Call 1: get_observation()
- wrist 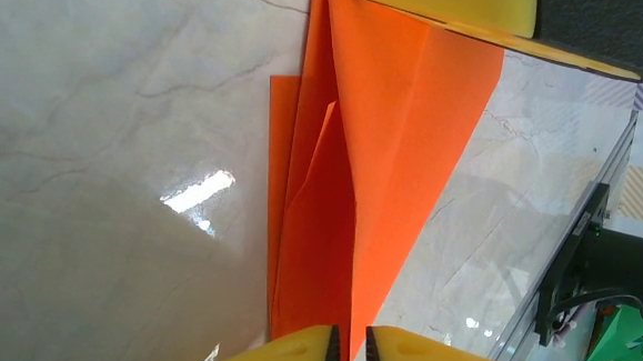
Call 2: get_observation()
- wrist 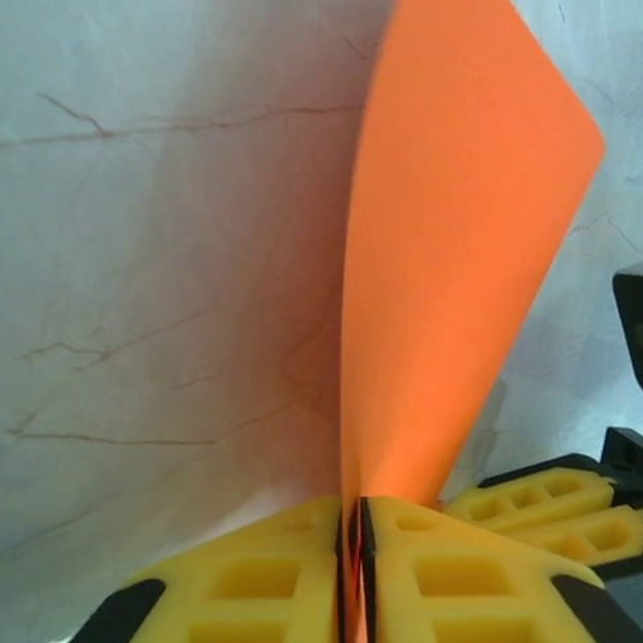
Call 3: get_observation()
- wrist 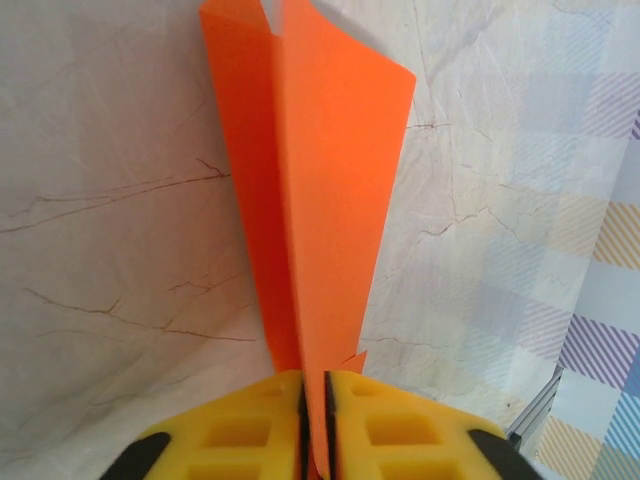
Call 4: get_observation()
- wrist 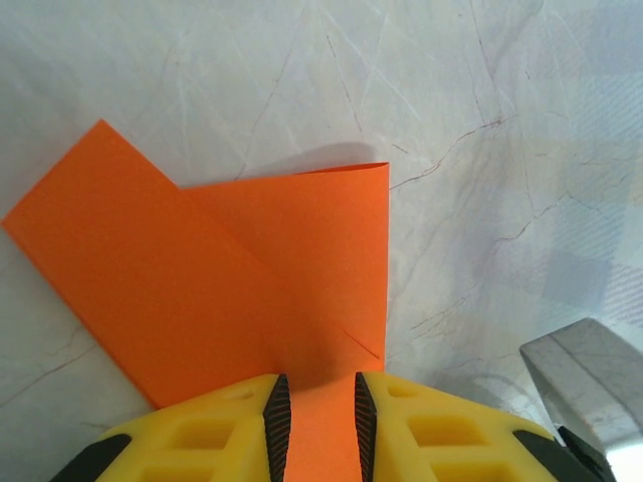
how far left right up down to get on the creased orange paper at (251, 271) Left: 0.5 inches, up: 1.3 inches
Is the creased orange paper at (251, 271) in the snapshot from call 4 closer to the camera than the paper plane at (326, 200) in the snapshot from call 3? Yes
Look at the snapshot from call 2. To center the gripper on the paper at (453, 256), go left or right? Right
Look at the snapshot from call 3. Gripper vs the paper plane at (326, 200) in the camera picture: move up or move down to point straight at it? Up
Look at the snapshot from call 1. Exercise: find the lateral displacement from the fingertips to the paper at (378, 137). Right: 0.3 inches
